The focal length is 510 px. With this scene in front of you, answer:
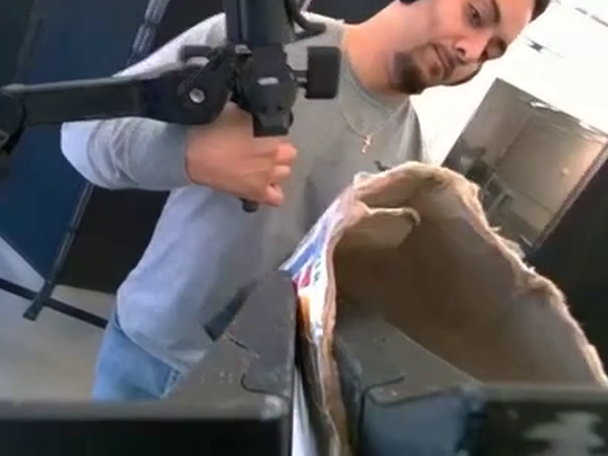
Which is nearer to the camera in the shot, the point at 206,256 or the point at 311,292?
the point at 311,292

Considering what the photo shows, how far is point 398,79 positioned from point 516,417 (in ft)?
2.397

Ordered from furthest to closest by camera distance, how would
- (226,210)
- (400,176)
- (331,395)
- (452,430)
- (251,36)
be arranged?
(226,210) → (251,36) → (400,176) → (331,395) → (452,430)

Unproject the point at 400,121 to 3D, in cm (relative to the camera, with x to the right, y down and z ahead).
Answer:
(13.7, -15.6, 76.3)

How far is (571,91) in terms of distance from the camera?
295.7 centimetres

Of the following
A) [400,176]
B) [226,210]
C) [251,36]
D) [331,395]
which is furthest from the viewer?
[226,210]

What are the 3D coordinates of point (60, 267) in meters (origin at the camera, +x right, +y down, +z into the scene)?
(-1.126, 0.182, 2.220)

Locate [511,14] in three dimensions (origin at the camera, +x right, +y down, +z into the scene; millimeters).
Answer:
(266, -278, 691)

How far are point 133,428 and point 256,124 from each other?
49.1 cm

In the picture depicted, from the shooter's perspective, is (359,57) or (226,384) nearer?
(226,384)

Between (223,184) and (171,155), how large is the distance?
0.063 m

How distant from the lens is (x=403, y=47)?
705 millimetres

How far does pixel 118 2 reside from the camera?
1.653 m

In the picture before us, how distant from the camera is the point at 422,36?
0.697m

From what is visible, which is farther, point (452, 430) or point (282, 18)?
point (282, 18)

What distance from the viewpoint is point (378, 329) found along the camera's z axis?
0.255 ft

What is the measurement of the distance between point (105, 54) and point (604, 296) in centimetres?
247.6

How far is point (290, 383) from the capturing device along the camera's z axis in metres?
0.065

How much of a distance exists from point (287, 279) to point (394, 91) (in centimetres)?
68.2

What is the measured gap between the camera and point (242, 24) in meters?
0.480

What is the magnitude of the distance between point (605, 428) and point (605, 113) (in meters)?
3.381

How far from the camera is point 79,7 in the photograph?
1.698 metres

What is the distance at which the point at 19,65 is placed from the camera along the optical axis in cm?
181.5
